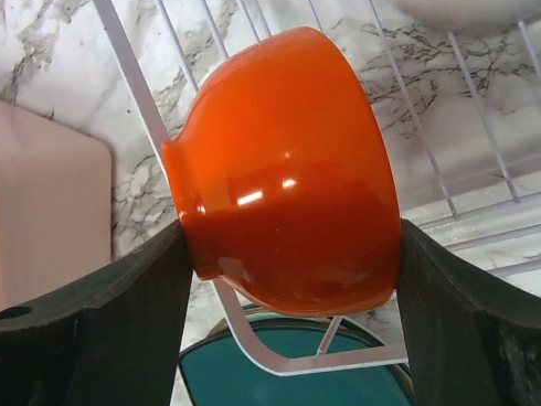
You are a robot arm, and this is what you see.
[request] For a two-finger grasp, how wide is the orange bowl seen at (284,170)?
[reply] Around 0.064 m, I'd say.
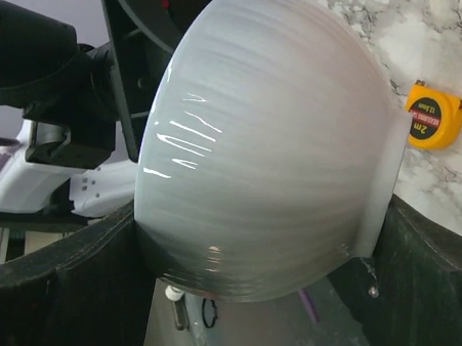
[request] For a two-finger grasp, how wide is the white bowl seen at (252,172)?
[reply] Around 0.069 m, I'd say.
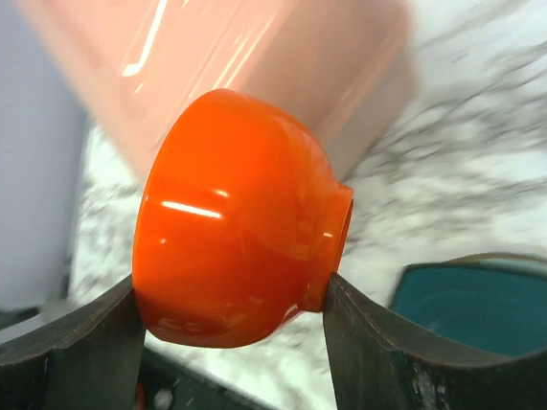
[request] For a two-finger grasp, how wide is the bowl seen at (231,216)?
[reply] Around 0.070 m, I'd say.
